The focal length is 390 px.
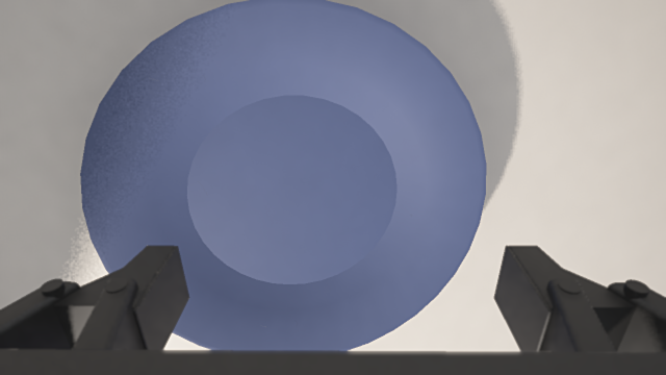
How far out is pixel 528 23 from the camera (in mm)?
204

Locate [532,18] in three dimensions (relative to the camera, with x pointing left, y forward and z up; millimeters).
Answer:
(-104, 204, 89)

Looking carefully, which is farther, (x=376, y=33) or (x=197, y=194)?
(x=197, y=194)

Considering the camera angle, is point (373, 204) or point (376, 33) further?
point (373, 204)

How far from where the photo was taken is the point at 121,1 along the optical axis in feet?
0.58

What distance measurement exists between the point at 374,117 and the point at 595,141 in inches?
5.62

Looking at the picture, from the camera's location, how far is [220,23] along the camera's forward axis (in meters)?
0.17

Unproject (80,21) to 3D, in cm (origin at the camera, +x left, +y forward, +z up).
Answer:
(11.6, 17.9, 7.6)

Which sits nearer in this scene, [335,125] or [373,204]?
[335,125]

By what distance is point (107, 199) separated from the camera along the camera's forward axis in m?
0.19

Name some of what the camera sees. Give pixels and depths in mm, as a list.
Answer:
- plate (288, 173): 218 mm

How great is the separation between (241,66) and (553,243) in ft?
0.76

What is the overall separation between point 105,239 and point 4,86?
0.09m

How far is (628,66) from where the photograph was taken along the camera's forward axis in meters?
0.22

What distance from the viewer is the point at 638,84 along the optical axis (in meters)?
0.23

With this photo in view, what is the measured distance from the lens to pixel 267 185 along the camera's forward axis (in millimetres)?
219

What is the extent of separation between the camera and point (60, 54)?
183 millimetres
